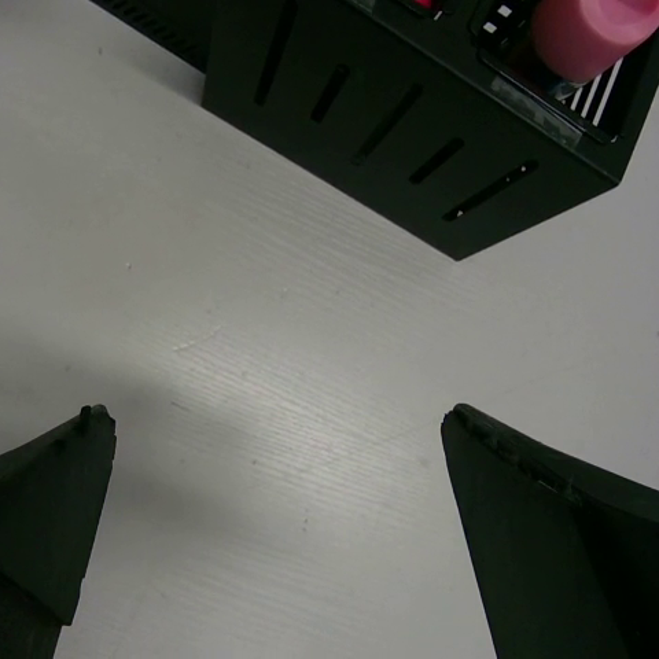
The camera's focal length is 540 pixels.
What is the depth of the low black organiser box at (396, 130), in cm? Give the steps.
Physical size ~ 20.2 cm
Edge pixels: (240, 130), (640, 130)
Apparent size = 640 - 240 = 400 px
Depth = focal length * physical size / apparent size = 540 * 20.2 / 400 = 27.3 cm
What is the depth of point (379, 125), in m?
0.26
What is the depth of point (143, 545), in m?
0.28
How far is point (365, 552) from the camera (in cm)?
30.9
